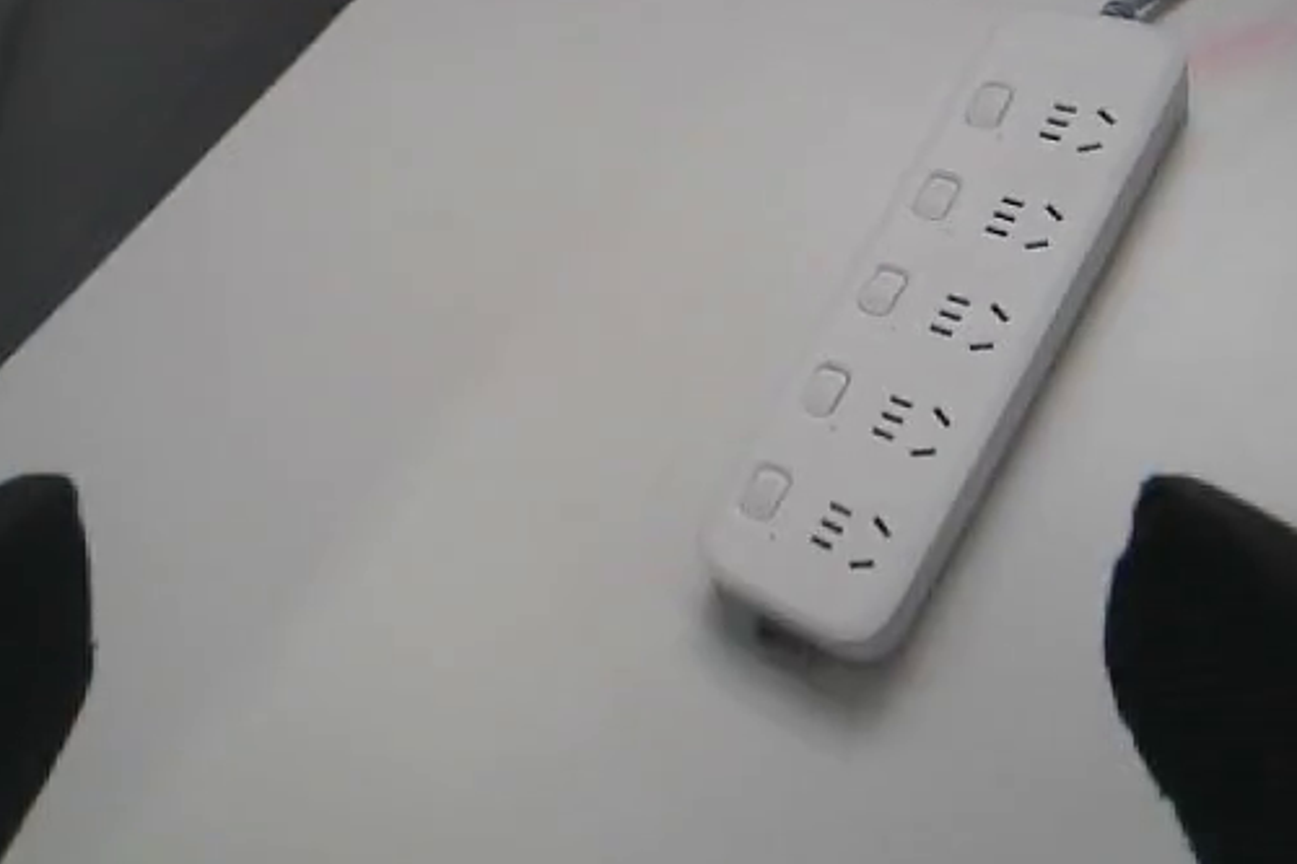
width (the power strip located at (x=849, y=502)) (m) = 0.073
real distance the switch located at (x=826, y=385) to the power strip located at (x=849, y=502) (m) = 0.044
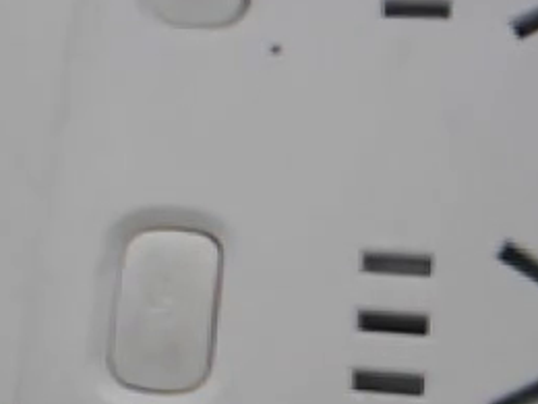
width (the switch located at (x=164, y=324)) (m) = 0.011
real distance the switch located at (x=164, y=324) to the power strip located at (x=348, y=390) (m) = 0.021
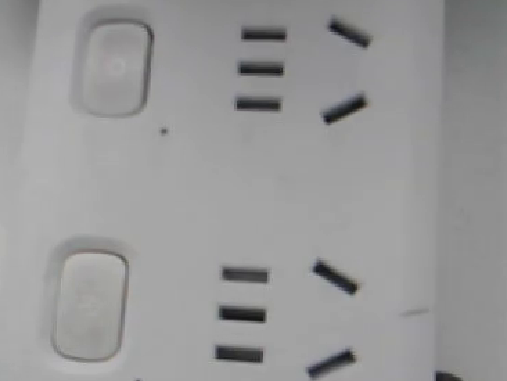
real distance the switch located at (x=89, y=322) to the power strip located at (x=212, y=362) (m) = 0.021
